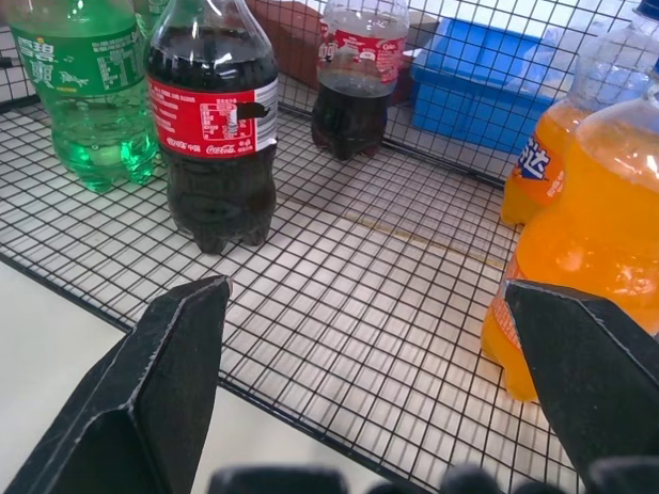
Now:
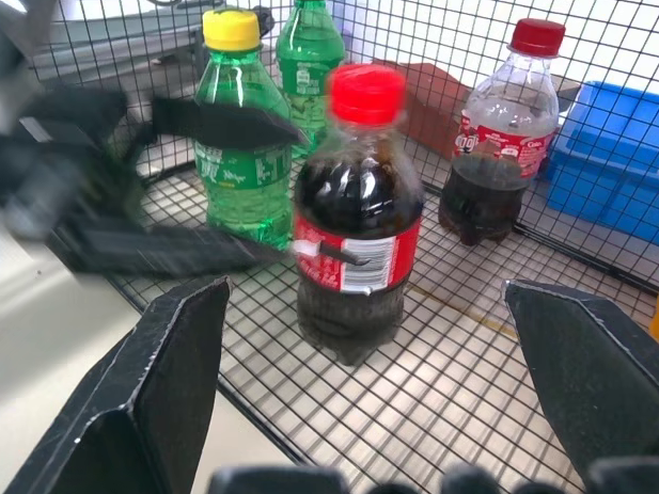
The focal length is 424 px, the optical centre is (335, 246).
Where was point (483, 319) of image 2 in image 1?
[358, 219]
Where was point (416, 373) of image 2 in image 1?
[295, 269]
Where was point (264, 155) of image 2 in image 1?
[107, 54]
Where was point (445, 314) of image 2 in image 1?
[322, 218]
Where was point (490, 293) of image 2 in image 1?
[365, 198]
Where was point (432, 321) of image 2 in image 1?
[309, 225]
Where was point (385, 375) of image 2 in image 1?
[264, 274]
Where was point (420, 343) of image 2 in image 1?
[298, 244]
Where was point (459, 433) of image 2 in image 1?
[339, 313]
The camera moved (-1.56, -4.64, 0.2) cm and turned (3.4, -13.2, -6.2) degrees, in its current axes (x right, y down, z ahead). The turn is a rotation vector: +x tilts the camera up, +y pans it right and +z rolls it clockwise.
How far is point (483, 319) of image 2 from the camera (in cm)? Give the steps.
Match in image 1: (358, 219)
Lens distortion: small
Corrected for the turn = (358, 219) rotated by (-3.4, 13.2, 6.2) degrees = (460, 252)
Shift in y = 252 - 319 = -67 px
Pixels from centre = 252 - 246 = 6 px
Depth = (focal length · move down - pixels from centre · move ahead) / shift = (424 · (-4.64) - 6 · 0.2) / (-67) = (-1967.36 - 1.2) / (-67) = -1968.56 / (-67) = 29.4 cm
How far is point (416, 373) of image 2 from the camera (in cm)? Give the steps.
Match in image 1: (295, 269)
Lens distortion: small
Corrected for the turn = (295, 269) rotated by (-3.4, 13.2, 6.2) degrees = (389, 295)
Shift in y = 295 - 373 = -78 px
Pixels from centre = 295 - 246 = 49 px
Depth = (focal length · move down - pixels from centre · move ahead) / shift = (424 · (-4.64) - 49 · 0.2) / (-78) = (-1967.36 - 9.8) / (-78) = -1977.16 / (-78) = 25.3 cm
